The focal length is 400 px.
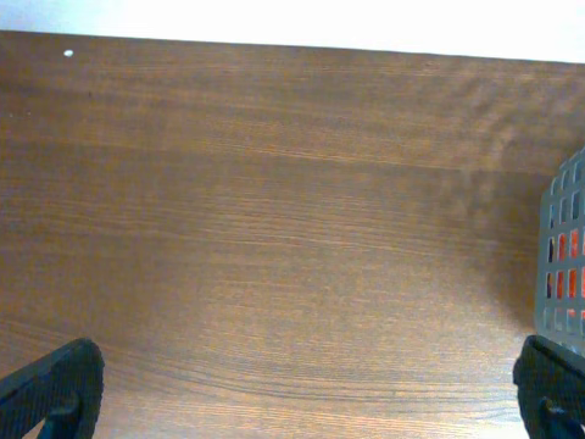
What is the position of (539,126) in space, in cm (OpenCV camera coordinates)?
(29.8, -11.3, 45.2)

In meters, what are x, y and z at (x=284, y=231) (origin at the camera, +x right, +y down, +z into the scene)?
(-0.008, 0.013, 0.458)

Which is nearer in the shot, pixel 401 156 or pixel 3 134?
pixel 401 156

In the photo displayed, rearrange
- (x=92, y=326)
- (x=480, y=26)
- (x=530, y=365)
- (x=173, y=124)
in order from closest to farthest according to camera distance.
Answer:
1. (x=530, y=365)
2. (x=480, y=26)
3. (x=92, y=326)
4. (x=173, y=124)

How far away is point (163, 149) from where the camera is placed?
1.612ft

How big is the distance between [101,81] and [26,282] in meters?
0.258

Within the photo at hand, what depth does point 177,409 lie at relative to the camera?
1.414 ft

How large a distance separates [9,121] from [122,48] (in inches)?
6.52

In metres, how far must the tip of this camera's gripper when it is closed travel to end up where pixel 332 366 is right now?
0.353

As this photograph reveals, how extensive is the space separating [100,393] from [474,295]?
41.5 centimetres

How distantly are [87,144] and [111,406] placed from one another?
11.98 inches

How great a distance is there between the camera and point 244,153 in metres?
0.481

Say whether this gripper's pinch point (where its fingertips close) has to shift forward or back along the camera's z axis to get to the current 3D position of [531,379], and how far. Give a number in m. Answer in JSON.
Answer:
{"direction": "back", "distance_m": 0.019}

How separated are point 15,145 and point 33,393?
1.764 ft

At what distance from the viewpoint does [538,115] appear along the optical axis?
1.491 ft

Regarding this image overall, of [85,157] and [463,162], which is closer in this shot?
[463,162]

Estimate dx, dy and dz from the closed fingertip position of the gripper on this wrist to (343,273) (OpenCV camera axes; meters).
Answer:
(0.050, 0.027, 0.347)

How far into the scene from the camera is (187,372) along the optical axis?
437 mm

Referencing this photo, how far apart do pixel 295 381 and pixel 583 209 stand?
0.327 metres

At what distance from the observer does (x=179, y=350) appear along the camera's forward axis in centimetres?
44.3

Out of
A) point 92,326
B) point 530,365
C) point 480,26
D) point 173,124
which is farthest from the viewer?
point 173,124

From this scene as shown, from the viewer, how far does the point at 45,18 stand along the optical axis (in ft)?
1.671

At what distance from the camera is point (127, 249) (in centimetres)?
47.1

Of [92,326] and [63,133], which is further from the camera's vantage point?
[63,133]

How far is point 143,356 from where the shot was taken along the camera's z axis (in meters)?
0.445

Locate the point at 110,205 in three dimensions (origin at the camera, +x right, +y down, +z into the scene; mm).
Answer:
(-213, -16, 484)

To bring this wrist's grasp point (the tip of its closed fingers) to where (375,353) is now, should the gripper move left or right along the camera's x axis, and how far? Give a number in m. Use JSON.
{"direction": "right", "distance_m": 0.084}
